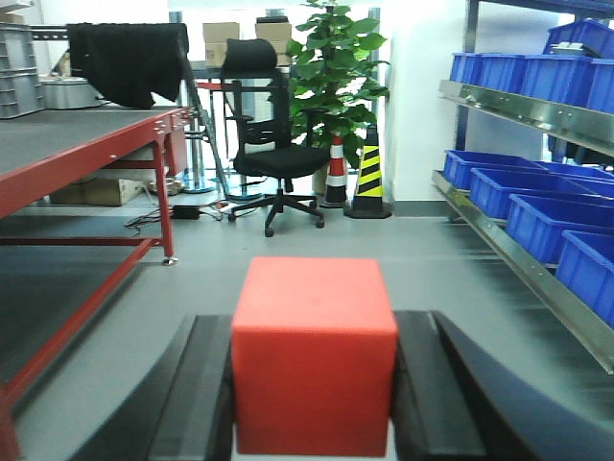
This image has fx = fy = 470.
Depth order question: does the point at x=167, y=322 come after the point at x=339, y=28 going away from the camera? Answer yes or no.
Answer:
no
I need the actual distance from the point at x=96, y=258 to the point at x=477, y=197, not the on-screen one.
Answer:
2.04 metres
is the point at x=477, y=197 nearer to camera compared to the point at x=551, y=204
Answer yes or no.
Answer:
no
